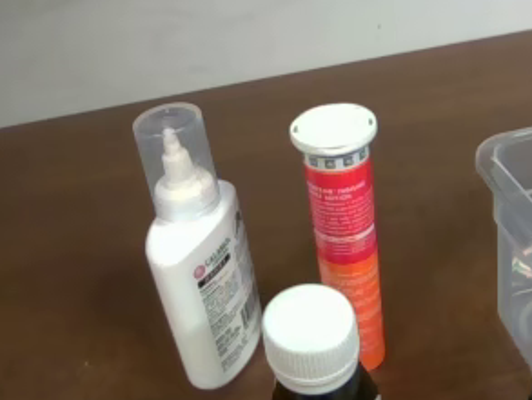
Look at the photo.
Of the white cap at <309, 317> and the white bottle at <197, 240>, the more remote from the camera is the white bottle.
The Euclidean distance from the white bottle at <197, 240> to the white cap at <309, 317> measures 3.3 inches.
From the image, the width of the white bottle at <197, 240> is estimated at 1.8 inches.
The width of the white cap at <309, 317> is 1.1 inches.
